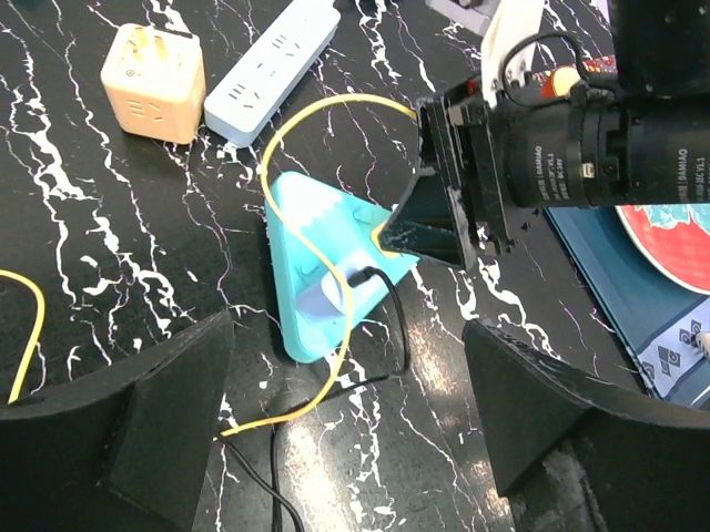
Measure the gap from the fingertips to the yellow plug at x=153, y=67. I need it in centimetres. Round it. Number only. -> 26
Give me the range from the camera to the teal triangular socket block. I need it in centimetres. Round it. Number only. -> 32
Operator question: is the teal triangular socket block on the right of the gripper? -> no
